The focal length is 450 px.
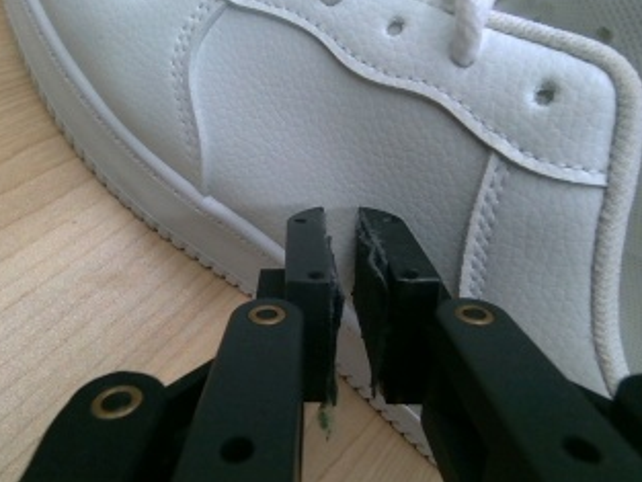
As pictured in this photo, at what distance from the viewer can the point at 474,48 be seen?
0.082 meters

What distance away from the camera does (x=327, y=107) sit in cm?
9.7

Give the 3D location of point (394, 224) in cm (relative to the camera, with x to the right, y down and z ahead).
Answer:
(1.4, -0.3, 8.5)

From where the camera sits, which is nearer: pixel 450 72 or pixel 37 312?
pixel 450 72

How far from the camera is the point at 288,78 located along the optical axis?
9.9cm

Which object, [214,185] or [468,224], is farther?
[214,185]

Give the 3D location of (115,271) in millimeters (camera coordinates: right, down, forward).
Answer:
(-61, 9, 128)

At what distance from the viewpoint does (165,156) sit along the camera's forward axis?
4.53 inches

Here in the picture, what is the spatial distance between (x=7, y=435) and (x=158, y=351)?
1.56 inches

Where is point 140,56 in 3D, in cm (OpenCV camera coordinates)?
(-4.5, -4.6, 10.7)

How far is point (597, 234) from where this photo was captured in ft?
0.267

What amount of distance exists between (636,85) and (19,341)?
0.145m

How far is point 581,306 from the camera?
0.280 feet

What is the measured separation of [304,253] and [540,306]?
4.7 cm

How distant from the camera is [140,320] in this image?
0.126 m

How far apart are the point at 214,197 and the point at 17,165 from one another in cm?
6.5

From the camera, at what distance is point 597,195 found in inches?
3.12

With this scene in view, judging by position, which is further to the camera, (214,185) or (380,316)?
(214,185)

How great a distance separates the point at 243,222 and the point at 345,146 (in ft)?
0.118

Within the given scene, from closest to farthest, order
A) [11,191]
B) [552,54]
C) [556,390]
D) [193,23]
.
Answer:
1. [556,390]
2. [552,54]
3. [193,23]
4. [11,191]

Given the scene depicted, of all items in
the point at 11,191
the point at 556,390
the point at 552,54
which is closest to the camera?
the point at 556,390

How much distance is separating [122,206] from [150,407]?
9.6 centimetres

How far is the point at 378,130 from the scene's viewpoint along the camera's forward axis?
9.2 cm
